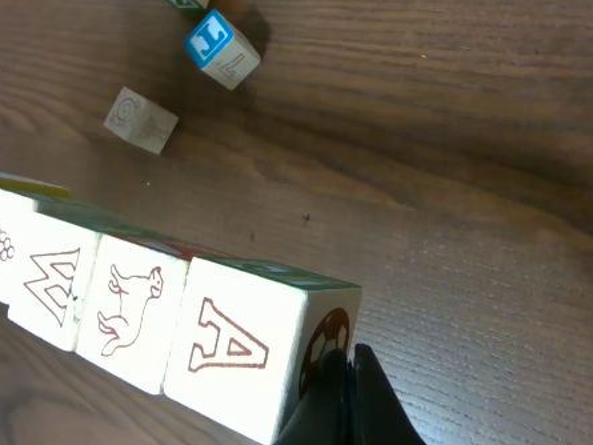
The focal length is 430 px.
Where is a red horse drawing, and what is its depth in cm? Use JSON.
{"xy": [136, 288], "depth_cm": 9.1}
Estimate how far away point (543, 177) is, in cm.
20.0
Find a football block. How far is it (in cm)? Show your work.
Pixel: (267, 312)
Edge pixels: (176, 330), (316, 365)
Size in the image = sqrt((316 - 176)**2 + (365 - 330)**2) = 144 px
True size ~ 2.8 cm
Depth = focal length * true size / size in the image = 430 * 2.8 / 144 = 8.4 cm
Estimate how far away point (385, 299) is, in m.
0.221
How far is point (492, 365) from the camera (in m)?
0.196
